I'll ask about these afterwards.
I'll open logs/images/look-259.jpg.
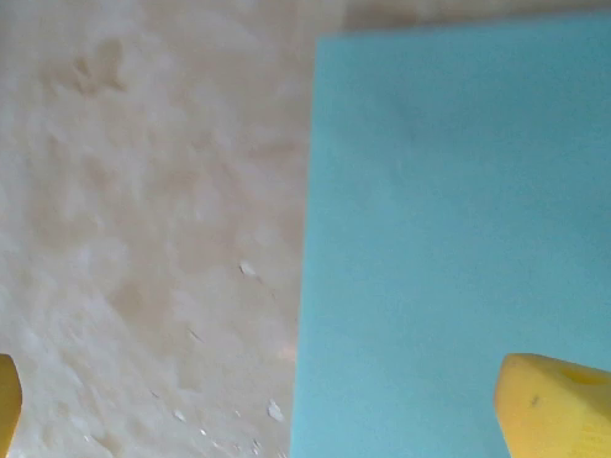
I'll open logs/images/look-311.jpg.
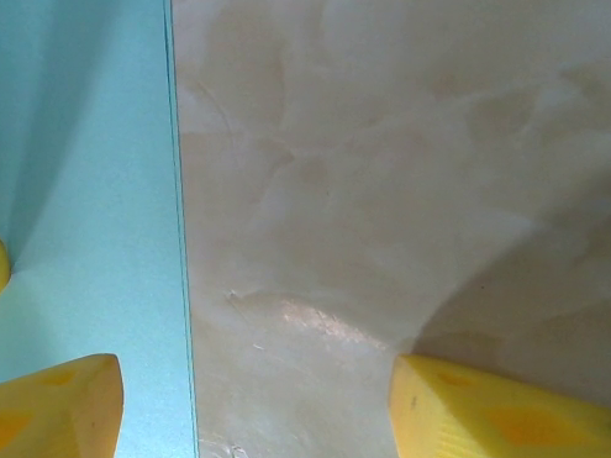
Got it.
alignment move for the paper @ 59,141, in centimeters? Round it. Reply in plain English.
Needs 6cm left and 3cm up to point at the paper @ 59,141.
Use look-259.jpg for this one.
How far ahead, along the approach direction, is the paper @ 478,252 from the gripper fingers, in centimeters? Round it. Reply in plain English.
Close to 5cm.
